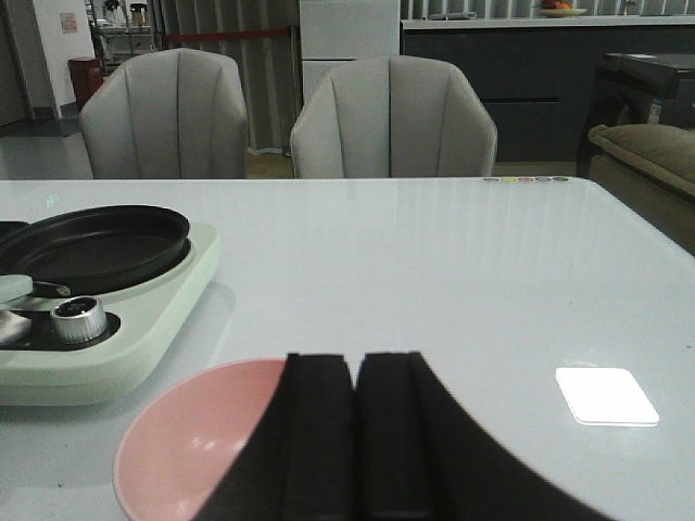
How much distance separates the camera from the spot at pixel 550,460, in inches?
13.5 inches
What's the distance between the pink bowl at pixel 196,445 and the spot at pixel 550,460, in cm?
22.1 centimetres
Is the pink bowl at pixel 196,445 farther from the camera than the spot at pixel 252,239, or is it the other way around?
The spot at pixel 252,239
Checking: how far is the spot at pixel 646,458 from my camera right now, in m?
0.342 metres
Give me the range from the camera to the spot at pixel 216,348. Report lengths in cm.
46.3 centimetres
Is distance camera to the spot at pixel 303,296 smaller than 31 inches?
Yes
